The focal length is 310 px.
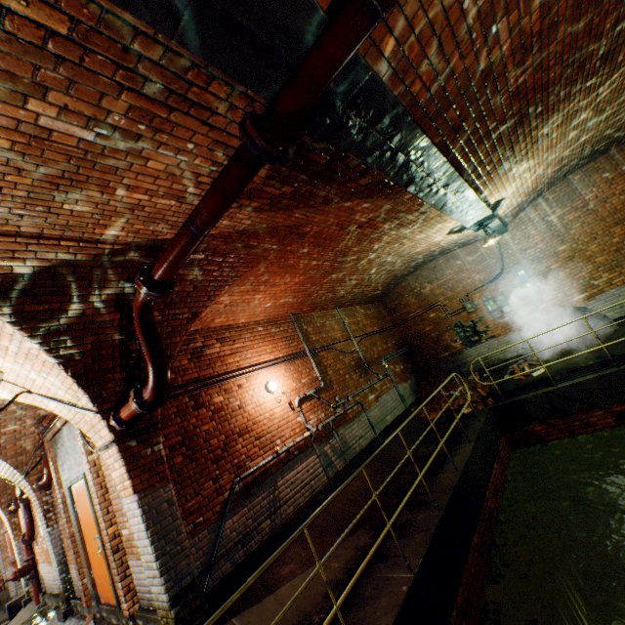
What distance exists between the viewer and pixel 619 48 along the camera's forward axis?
4.21 meters

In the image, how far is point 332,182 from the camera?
3721 millimetres

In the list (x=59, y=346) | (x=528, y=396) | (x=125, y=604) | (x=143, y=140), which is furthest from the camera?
(x=528, y=396)

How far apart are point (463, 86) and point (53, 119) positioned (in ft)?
11.7

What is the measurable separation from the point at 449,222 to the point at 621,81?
3241mm

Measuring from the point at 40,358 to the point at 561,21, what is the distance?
22.1 ft

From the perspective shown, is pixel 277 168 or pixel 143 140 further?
pixel 277 168

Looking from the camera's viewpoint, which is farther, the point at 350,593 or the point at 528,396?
the point at 528,396

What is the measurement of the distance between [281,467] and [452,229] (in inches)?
264

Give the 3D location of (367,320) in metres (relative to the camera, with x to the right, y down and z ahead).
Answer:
(1.97, 0.30, 11.14)

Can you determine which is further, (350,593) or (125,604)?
(125,604)

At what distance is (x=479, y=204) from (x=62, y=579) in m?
11.8

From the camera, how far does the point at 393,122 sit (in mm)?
2830

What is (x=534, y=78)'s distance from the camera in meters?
3.87

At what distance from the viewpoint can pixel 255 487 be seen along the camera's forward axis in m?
5.34

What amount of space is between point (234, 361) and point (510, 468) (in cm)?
704

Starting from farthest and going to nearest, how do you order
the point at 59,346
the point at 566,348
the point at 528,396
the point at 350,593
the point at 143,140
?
the point at 566,348, the point at 528,396, the point at 350,593, the point at 59,346, the point at 143,140

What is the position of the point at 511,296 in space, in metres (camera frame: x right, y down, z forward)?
(6.36, -0.52, 10.01)

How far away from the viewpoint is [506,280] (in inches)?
396

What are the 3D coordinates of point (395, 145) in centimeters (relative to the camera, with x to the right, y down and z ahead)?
(84, -169, 316)

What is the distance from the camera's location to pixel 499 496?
6.55 meters

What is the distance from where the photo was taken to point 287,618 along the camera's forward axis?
3812mm

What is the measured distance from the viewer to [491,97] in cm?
366
